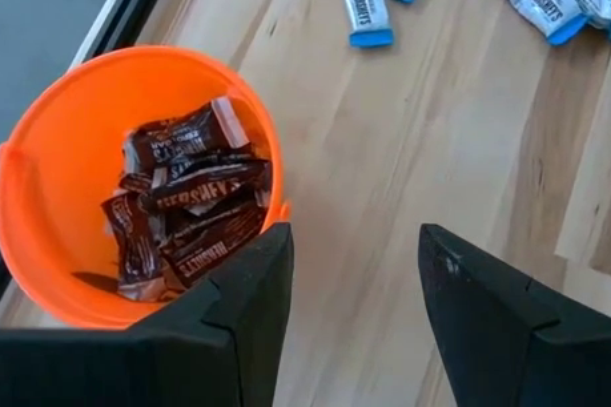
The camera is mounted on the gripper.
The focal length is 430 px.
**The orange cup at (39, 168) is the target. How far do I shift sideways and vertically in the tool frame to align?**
Left by 16.9 cm / down by 2.5 cm

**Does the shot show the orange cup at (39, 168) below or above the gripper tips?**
Above

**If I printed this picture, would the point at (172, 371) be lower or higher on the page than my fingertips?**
Lower

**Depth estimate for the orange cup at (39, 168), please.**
24.0 cm

